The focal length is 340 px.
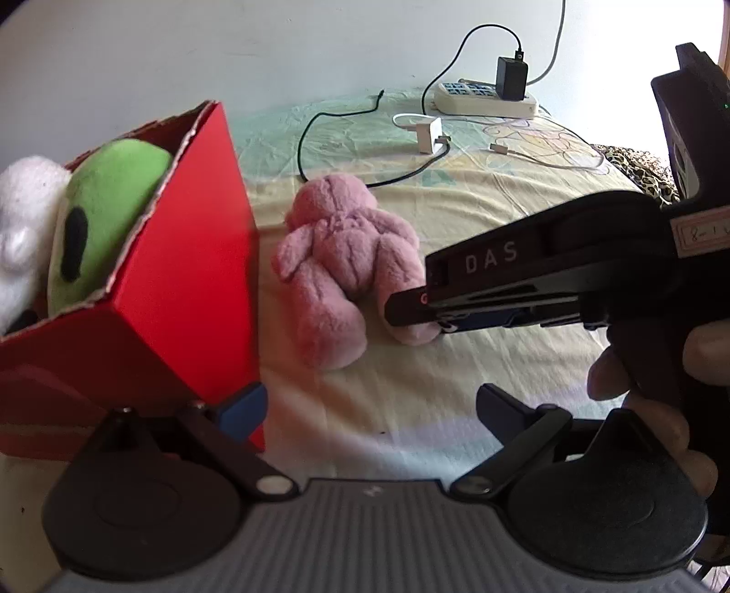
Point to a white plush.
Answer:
(23,228)

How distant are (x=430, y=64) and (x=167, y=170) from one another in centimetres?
58.2

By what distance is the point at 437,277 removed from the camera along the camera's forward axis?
0.116 meters

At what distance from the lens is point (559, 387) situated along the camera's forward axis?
0.179m

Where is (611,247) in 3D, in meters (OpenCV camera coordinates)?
(0.060, -0.014, 0.071)

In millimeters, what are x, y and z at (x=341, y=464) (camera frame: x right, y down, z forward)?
(-17, 83, 161)

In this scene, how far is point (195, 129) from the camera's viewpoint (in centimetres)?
14.3

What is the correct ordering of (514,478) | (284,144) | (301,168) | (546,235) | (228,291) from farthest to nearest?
(284,144) → (301,168) → (228,291) → (546,235) → (514,478)

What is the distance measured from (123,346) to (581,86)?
2.927 ft

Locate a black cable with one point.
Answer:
[299, 150]

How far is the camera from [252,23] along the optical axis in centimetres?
39.1

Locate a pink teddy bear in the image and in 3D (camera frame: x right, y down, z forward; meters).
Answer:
(347, 256), at (-0.017, -0.029, 0.206)

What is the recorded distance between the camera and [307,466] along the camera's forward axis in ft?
0.526

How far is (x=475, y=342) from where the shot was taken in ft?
0.668

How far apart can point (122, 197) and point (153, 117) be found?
0.569 m

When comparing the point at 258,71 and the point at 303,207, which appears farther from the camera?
the point at 258,71

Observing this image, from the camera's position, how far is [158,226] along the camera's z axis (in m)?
0.099

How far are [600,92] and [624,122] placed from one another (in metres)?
0.144

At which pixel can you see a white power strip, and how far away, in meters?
[484, 98], 0.426 meters

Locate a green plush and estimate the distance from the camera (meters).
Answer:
(105, 215), 0.095 meters

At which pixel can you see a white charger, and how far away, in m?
[429, 135], 0.343 m

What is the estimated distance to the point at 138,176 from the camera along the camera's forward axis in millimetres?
106

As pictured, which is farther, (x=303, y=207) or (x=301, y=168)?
(x=301, y=168)
